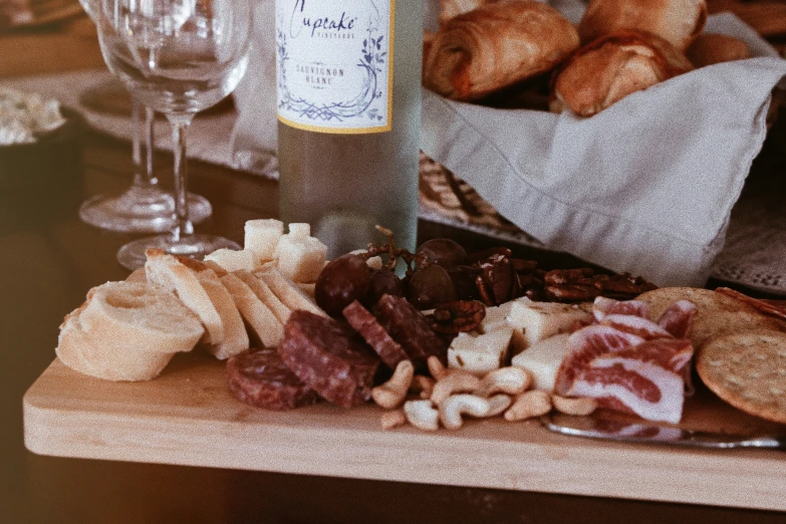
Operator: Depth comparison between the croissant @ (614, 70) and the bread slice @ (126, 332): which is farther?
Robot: Probably the croissant.
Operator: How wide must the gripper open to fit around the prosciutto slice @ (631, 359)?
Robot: 6.0cm, roughly.
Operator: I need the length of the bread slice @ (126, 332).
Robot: I'd guess 6.5cm.
